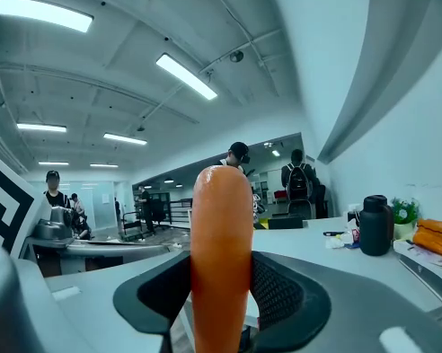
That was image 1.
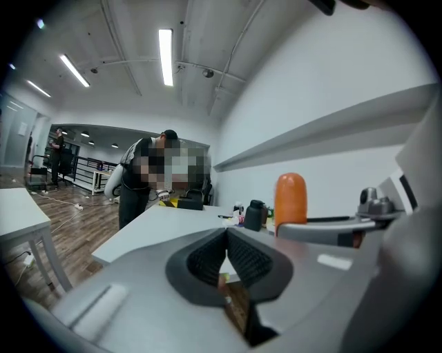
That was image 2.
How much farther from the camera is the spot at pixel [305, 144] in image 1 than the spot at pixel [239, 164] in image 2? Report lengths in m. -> 0.81 meters.
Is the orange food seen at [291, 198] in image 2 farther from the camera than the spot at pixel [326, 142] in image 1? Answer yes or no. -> No.
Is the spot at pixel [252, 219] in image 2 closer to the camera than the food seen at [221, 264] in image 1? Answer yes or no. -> No.
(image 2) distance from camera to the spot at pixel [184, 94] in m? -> Approx. 2.23 meters.
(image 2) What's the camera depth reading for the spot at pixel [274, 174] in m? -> Approx. 0.90 meters.
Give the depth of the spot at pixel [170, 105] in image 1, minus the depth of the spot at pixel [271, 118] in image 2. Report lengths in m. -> 2.16 meters.
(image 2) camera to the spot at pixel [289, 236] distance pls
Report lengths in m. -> Approx. 0.10 meters.
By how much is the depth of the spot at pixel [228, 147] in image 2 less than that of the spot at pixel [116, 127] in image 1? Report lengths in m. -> 1.63 meters.
